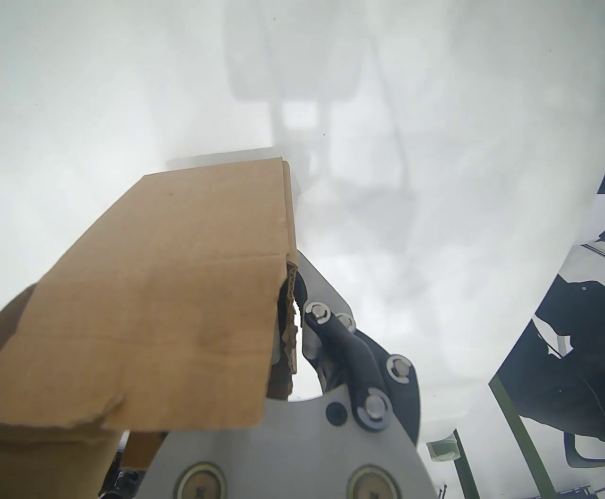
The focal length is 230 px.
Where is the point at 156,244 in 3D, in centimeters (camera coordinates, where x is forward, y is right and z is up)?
(7.2, -4.3, 0.3)

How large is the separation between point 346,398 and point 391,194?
12.6 cm

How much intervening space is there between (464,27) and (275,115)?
4.02 inches

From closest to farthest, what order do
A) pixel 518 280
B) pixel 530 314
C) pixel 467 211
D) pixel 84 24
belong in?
1. pixel 84 24
2. pixel 467 211
3. pixel 518 280
4. pixel 530 314

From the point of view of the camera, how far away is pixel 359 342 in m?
0.078

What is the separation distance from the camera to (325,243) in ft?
0.550

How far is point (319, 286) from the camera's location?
0.100m

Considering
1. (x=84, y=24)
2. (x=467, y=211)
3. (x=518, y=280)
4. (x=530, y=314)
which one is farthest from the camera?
(x=530, y=314)

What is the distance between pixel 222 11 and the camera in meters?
0.099

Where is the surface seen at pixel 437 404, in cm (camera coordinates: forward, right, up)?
(31.1, 21.5, -21.8)

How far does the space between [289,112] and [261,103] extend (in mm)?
16

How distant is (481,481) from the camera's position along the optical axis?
251.2 cm

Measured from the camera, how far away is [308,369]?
0.261 meters

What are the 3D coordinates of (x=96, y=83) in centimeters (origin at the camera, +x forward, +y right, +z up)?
(11.6, -10.8, 9.5)

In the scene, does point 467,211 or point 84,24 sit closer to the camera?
point 84,24

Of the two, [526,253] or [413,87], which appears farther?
[526,253]

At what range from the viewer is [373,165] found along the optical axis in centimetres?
13.6

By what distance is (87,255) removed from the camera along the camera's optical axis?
0.071 m

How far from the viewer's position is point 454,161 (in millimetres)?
133

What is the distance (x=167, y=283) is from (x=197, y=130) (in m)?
0.107

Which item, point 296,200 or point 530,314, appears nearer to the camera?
point 296,200

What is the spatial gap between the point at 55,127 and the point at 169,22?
98 mm

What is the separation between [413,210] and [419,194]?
11mm
